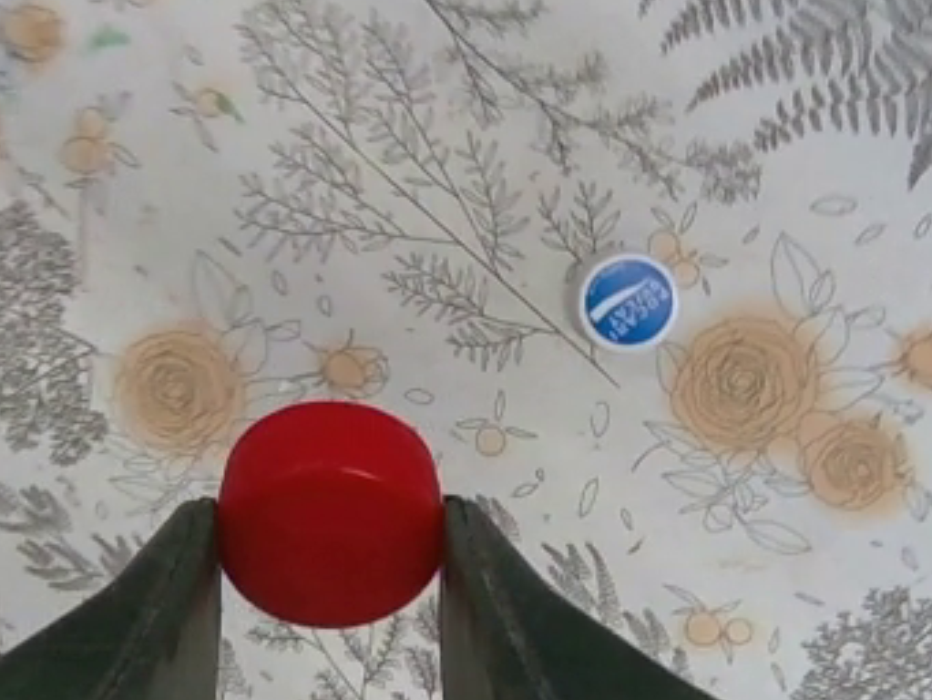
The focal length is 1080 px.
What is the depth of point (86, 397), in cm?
33.9
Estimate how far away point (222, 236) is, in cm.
32.7
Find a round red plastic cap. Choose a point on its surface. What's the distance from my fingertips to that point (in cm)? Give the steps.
Where the fingertips would meet: at (335, 522), depth ≈ 14.9 cm
Round red plastic cap: at (329, 507), depth ≈ 13.7 cm
Forward = object depth - fingertip depth = 13.7 - 14.9 = -1.2 cm
Right of the fingertips ≈ -0.1 cm
Down from the fingertips ≈ -0.3 cm
Distance = sqrt(forward^2 + right^2 + down^2) = sqrt((-1.2)^2 + (-0.1)^2 + (-0.3)^2) = 1.2 cm
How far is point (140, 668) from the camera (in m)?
0.09
